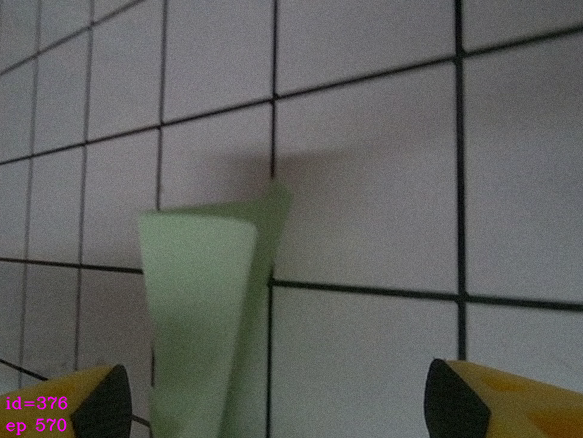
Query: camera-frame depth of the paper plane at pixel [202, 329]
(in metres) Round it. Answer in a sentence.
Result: I'd estimate 0.24 metres.
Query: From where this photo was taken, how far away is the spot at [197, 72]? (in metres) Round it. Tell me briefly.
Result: Roughly 0.30 metres from the viewpoint.
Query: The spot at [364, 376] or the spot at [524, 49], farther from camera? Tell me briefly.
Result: The spot at [364, 376].
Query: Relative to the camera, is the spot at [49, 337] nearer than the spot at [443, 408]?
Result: no
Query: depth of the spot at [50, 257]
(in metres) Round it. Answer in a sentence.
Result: It's 0.40 metres away.
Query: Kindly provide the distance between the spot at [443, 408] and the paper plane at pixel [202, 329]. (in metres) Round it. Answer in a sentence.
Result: It comes to 0.17 metres.
